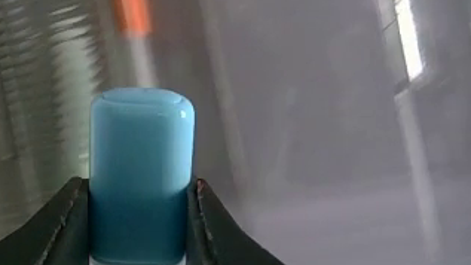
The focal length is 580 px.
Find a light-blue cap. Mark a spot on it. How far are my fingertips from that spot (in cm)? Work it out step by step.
Where the fingertips would meet: at (137, 191), depth ≈ 14.9 cm
Light-blue cap: at (140, 179), depth ≈ 13.2 cm
Ahead = object depth − fingertip depth = 13.2 − 14.9 = -1.7 cm
Right of the fingertips ≈ 0.1 cm
Down from the fingertips ≈ -0.5 cm
Distance = √(ahead² + right² + down²) = √((-1.7)² + 0.1² + (-0.5)²) = 1.8 cm
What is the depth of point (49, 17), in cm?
23.9
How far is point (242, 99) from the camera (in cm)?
40.0
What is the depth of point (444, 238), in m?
0.350
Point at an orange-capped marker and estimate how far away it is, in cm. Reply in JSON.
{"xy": [130, 21], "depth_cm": 39.1}
